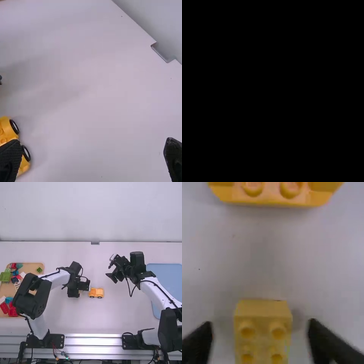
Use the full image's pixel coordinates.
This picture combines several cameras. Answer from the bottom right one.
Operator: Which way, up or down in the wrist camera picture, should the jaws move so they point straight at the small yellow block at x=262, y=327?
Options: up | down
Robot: up
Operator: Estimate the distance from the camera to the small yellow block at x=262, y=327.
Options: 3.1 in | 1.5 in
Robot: 3.1 in
